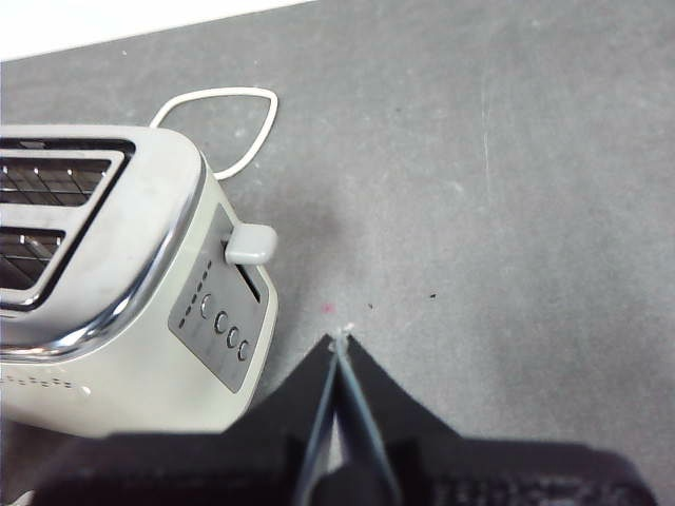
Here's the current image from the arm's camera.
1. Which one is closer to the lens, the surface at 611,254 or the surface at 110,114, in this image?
The surface at 611,254
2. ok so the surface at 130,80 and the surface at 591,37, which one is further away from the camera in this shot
The surface at 130,80
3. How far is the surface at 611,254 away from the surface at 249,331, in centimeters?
Roughly 29.4 cm
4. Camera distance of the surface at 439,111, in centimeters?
Roughly 52.1 cm
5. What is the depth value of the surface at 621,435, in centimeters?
Roughly 31.5 cm
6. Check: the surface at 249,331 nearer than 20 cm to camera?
No
